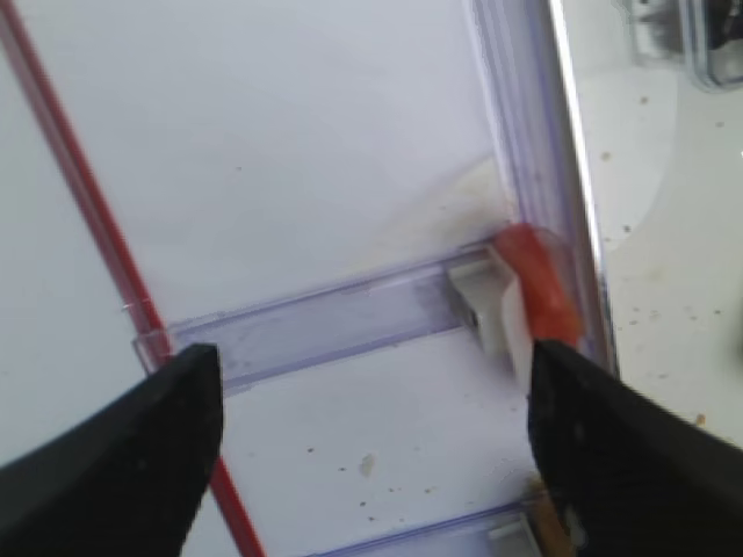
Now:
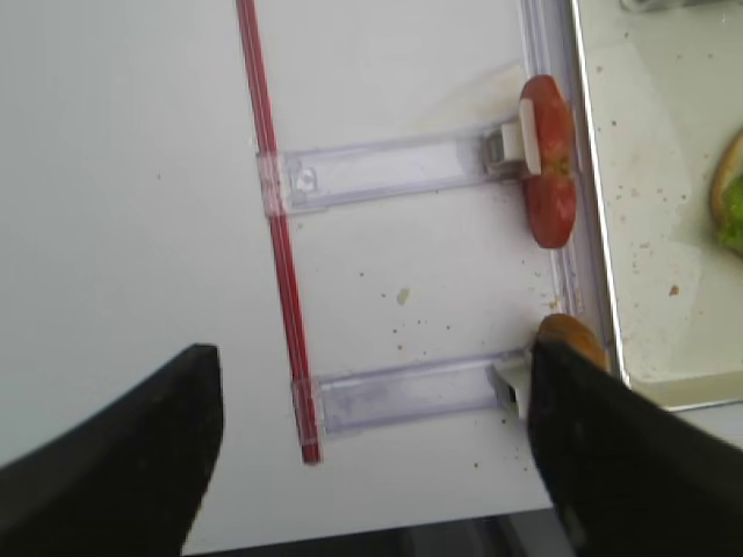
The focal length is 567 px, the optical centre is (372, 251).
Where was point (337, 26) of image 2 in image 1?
[213, 143]
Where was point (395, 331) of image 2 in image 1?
[363, 503]
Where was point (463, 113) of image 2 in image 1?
[417, 240]
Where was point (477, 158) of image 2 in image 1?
[442, 295]
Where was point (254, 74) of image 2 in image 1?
[106, 229]
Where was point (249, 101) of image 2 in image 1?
[108, 266]
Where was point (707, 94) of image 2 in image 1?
out of view
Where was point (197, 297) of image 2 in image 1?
hidden
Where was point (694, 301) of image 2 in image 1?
[726, 425]
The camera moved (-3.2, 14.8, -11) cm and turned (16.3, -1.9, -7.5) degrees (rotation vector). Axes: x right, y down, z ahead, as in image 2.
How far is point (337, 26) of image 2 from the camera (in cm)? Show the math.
Same point in image 1: (213, 143)
Lens distortion: small
Without the rotation = (213, 143) rotated by (-16.3, 1.9, 7.5) degrees = (240, 287)
Parallax in y = 287 - 26 = 261 px
Pixels from centre = 287 - 251 = 36 px
Depth = (focal length * move down - pixels from centre * move ahead) / parallax = (567 * 14.8 - 36 * (-11)) / 261 = (8391.6 - (-396)) / 261 = 8787.6 / 261 = 33.7 cm
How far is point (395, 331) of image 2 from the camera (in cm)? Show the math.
Same point in image 1: (363, 503)
Lens distortion: small
Without the rotation = (363, 503) rotated by (-16.3, 1.9, 7.5) degrees = (331, 727)
Parallax in y = 727 - 331 = 396 px
Pixels from centre = 727 - 251 = 476 px
Depth = (focal length * move down - pixels from centre * move ahead) / parallax = (567 * 14.8 - 476 * (-11)) / 396 = (8391.6 - (-5236)) / 396 = 13627.6 / 396 = 34.4 cm
